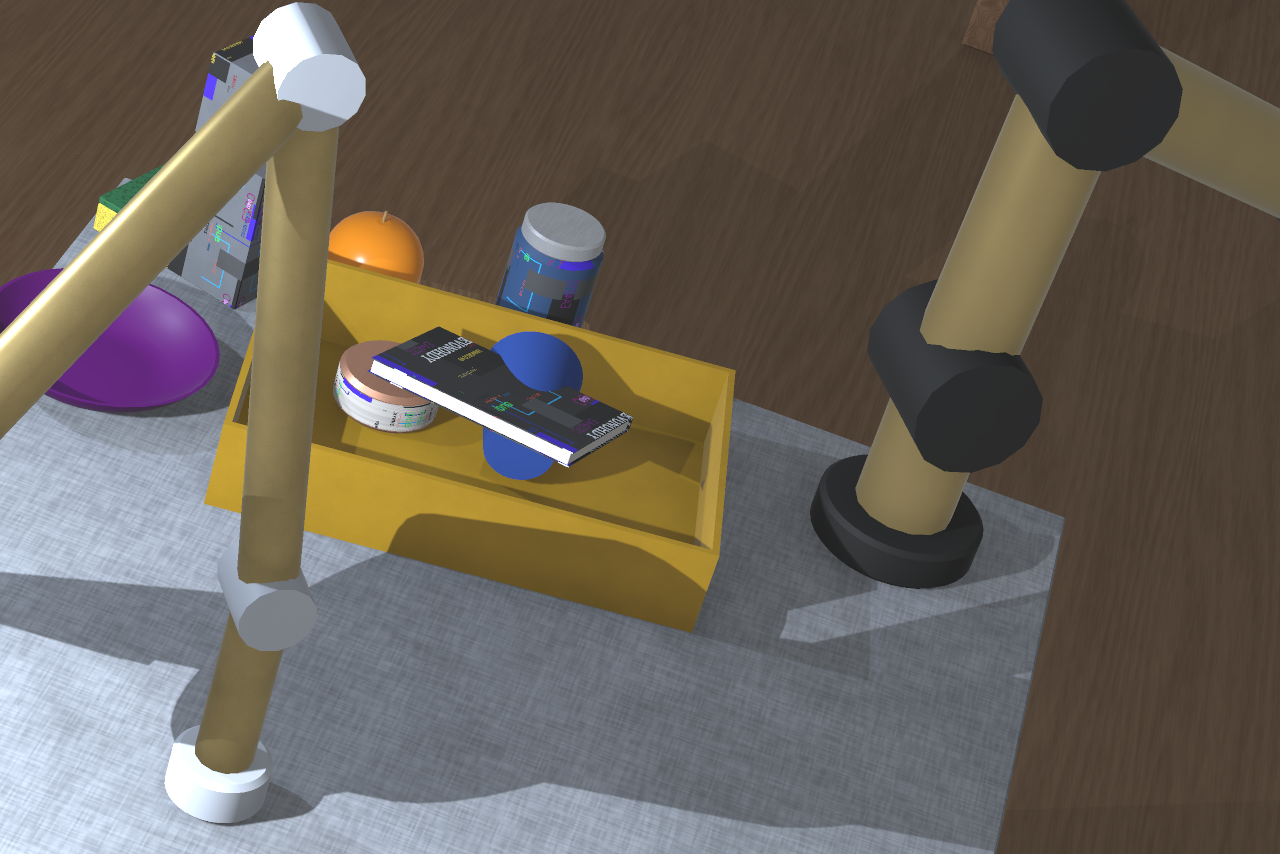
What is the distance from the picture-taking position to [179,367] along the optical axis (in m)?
2.573

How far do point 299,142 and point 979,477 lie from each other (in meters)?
2.311

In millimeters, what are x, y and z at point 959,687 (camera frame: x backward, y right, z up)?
(-2529, 246, -200)

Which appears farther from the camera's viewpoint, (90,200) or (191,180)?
(90,200)

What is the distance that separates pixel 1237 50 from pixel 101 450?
324.4 centimetres

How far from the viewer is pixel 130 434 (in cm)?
250.4

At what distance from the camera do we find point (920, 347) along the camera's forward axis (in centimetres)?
254.3

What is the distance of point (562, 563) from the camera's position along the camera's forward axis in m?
2.466

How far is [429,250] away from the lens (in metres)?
4.179

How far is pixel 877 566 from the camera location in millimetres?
2604

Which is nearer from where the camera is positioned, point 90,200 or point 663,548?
point 663,548

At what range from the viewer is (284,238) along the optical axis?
1921mm

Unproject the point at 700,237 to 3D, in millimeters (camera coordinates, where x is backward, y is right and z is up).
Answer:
(-4390, 81, 253)

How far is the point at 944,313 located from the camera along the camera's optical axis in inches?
99.29

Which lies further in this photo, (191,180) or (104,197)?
(104,197)

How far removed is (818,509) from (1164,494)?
1.630 metres

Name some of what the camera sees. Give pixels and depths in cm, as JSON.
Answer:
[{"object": "book", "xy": [500, 396], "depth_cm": 252.8}]

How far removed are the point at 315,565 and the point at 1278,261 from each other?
264.7 cm
